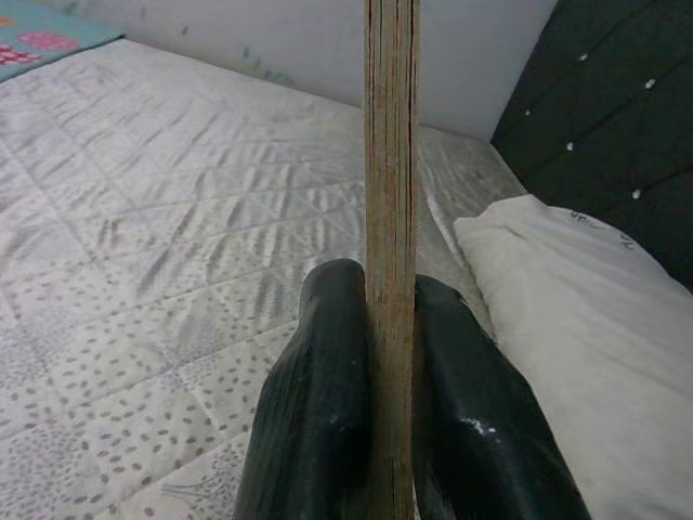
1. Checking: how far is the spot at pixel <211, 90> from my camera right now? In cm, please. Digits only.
118.3
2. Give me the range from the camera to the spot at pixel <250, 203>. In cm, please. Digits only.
78.0
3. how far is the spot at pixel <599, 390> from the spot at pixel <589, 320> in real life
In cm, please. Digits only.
9.8
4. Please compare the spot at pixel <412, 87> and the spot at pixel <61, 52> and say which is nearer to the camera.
spot at pixel <412, 87>
